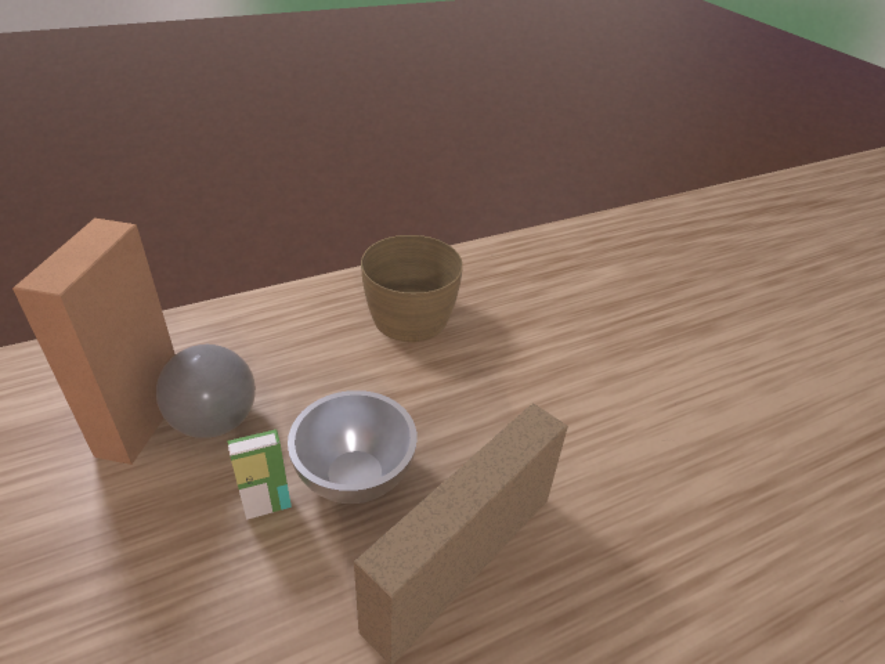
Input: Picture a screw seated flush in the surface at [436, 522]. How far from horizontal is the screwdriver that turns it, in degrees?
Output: Around 90°.
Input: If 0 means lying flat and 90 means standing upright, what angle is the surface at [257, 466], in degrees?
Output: Around 90°.
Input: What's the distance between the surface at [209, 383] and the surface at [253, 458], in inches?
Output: Around 3 inches.
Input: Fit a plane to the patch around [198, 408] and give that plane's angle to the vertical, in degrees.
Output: Around 24°.
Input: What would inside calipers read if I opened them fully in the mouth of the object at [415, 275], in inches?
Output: Around 3 inches.
